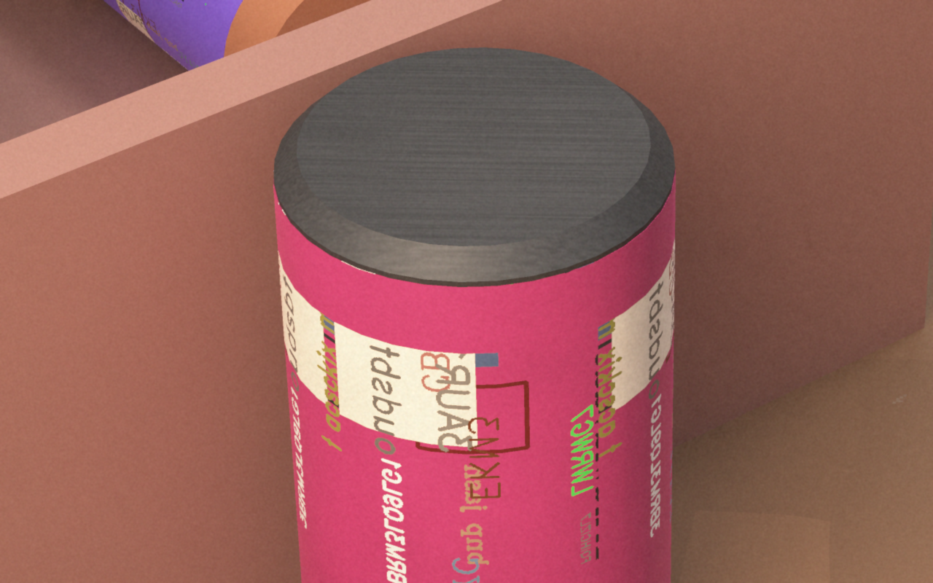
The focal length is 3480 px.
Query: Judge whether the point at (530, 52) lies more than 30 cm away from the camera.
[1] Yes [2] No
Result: [1] Yes
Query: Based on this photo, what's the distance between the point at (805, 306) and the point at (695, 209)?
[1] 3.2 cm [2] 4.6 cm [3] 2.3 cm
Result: [2] 4.6 cm
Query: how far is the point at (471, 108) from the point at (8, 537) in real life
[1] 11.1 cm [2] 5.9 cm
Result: [1] 11.1 cm
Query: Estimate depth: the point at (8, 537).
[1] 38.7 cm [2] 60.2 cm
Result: [2] 60.2 cm
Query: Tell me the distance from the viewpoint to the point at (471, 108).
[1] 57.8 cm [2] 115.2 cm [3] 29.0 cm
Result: [1] 57.8 cm
